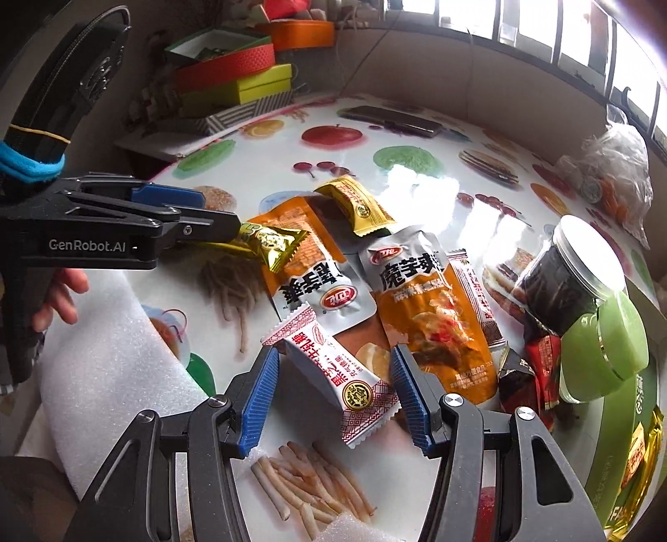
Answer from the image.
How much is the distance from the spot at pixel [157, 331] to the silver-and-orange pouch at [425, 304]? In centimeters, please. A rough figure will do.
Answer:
Around 17 centimeters
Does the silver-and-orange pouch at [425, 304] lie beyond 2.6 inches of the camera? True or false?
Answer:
True
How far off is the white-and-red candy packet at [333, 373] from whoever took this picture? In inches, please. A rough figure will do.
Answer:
Around 4 inches
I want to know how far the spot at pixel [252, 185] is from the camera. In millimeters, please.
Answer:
Around 236 millimeters
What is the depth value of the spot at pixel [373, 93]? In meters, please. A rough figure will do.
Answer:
Around 0.50 meters
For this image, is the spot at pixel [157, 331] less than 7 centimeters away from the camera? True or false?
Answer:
False
